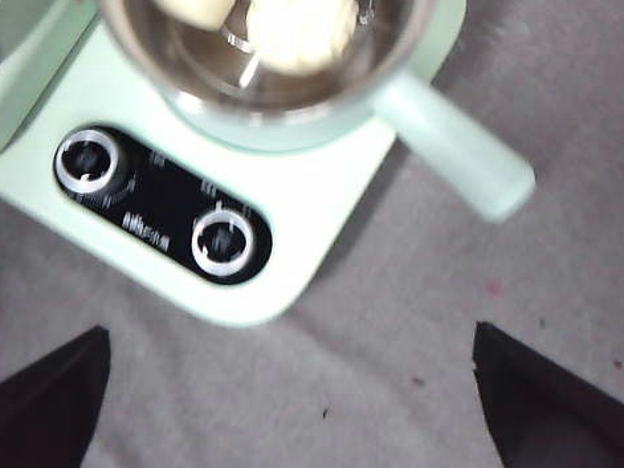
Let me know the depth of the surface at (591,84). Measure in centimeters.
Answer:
Roughly 39.8 cm.
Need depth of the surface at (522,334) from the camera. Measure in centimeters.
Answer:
38.9 cm from the camera.
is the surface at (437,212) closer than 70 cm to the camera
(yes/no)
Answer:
Yes.
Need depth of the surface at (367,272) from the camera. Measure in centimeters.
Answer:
About 38.9 cm.
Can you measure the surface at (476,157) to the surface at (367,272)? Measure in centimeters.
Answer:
Roughly 13.6 cm.
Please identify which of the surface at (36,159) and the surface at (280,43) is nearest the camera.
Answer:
The surface at (280,43), I think.
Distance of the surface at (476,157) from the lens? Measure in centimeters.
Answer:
Maybe 27.3 cm.
